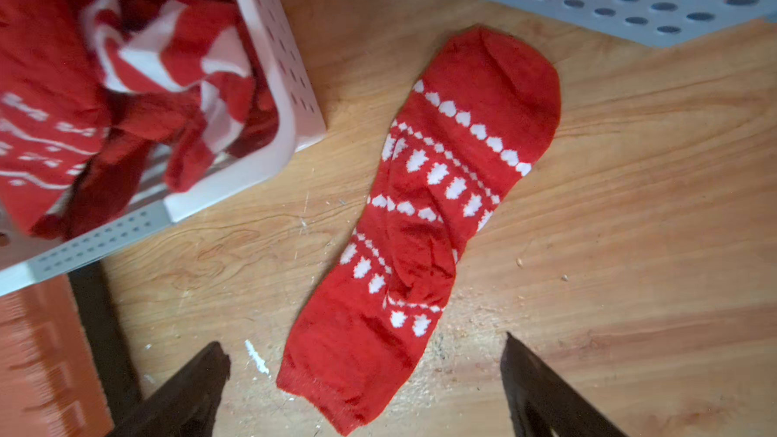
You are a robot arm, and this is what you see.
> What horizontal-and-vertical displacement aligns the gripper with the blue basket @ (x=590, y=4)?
right: 10.6 centimetres, up: 10.0 centimetres
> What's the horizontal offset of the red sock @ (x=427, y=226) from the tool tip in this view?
right: 3.6 centimetres
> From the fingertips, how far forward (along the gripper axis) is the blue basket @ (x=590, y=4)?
9.9 centimetres
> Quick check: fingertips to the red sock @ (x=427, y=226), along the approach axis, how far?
8.4 centimetres
